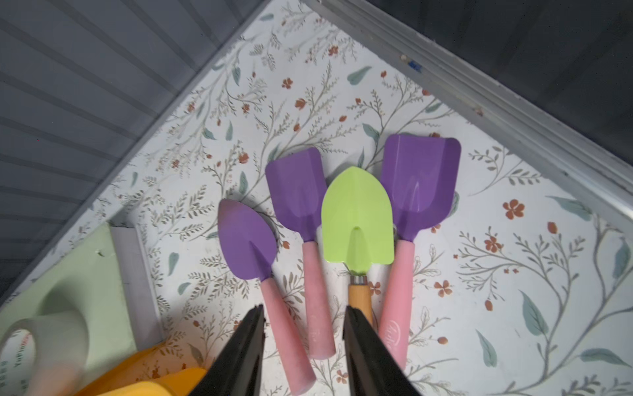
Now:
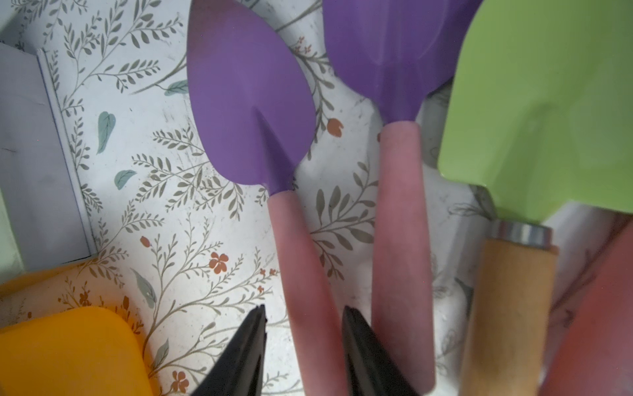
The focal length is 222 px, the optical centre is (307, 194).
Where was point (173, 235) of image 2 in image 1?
[212, 315]
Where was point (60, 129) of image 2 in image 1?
[145, 265]
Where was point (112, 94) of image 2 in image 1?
[177, 242]
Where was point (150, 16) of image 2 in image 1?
[198, 203]
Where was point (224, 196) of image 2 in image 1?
[238, 287]
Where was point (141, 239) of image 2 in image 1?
[194, 322]
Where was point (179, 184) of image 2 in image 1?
[215, 285]
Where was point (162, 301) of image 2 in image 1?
[206, 360]
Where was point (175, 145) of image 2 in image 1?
[212, 264]
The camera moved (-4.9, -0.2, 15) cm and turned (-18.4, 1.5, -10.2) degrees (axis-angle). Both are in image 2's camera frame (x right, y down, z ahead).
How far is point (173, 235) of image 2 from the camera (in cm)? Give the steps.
Same point in image 1: (212, 315)
Lens distortion: small, but non-square pixels can throw off triangulation
Depth by eye ≈ 15.6 cm
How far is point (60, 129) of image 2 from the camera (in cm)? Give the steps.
Same point in image 1: (145, 265)
Lens distortion: small
Without the rotation = (145, 265) rotated by (18.4, -1.5, 10.2) degrees = (137, 163)
Parallax in x = 137 − 60 = 77 px
Pixels from centre = 137 − 307 = -170 px
Depth = (focal length × move right − pixels from centre × move ahead) ÷ parallax = (222 × (-4.9) − (-170) × 15) ÷ 77 = (-1087.8 − (-2550)) ÷ 77 = 1462.2 ÷ 77 = 19.0 cm
